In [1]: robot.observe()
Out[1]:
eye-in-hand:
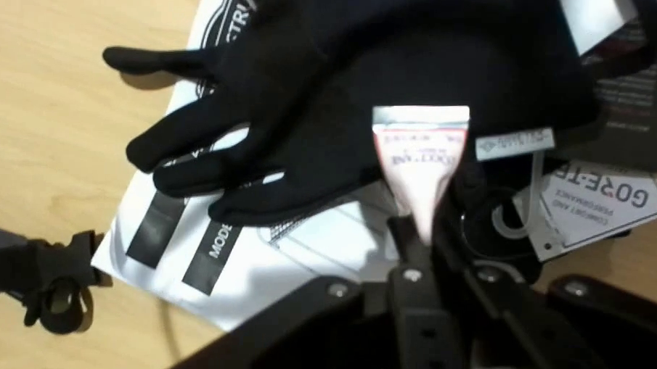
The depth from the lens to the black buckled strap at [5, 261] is 12.7 inches.
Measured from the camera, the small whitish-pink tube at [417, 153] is 6.5 inches away.
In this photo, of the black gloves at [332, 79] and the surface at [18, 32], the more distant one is the surface at [18, 32].
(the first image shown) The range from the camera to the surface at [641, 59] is 8.2 inches.
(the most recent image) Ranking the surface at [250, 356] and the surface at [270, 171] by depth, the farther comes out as the surface at [270, 171].
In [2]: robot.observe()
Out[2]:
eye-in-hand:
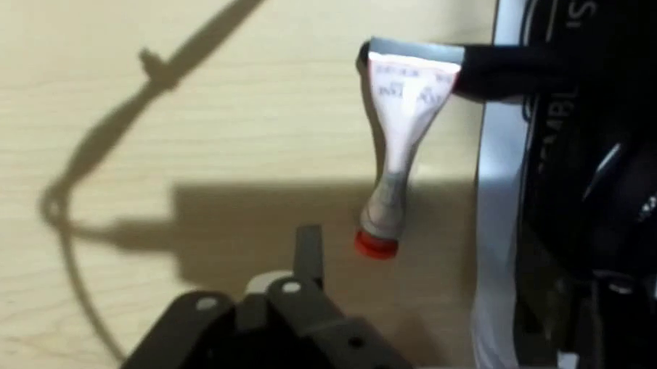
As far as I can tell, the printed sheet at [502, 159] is 7.4 inches from the camera.
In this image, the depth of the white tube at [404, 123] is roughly 6.8 inches.
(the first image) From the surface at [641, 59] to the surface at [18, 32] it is 13.5 inches.
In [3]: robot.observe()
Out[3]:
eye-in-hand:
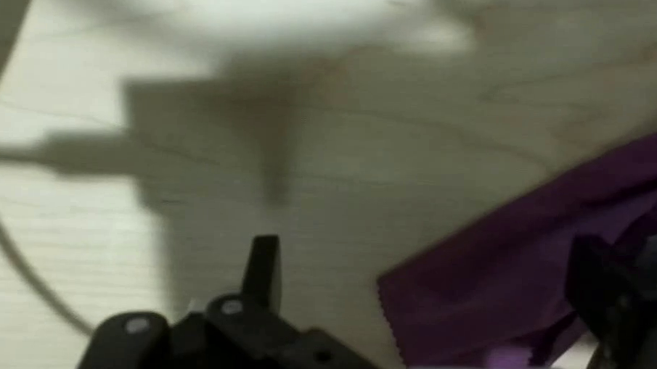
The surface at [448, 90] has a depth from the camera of 6.4 inches.
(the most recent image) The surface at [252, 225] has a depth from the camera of 7.1 inches.
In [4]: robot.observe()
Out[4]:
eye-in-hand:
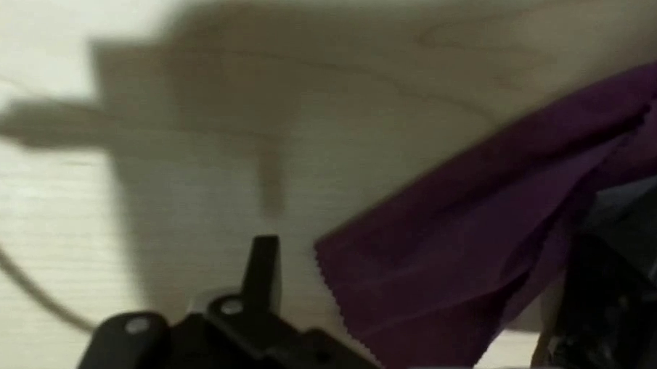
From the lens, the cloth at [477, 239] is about 6.9 inches away.
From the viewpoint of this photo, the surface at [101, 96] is 5.8 inches away.
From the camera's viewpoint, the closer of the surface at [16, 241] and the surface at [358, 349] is the surface at [16, 241].
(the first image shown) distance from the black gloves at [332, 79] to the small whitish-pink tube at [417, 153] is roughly 3.6 inches
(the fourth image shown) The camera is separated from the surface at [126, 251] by 6.8 inches.
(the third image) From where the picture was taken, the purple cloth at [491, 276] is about 7.4 inches away.
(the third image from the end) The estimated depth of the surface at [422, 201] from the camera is 8.0 inches.
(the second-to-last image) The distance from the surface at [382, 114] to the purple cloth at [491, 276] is 2.9 inches.
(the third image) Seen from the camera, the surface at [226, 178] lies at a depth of 6.7 inches.
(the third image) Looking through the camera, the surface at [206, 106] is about 6.3 inches away.
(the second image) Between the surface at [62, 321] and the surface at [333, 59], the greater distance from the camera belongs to the surface at [62, 321].
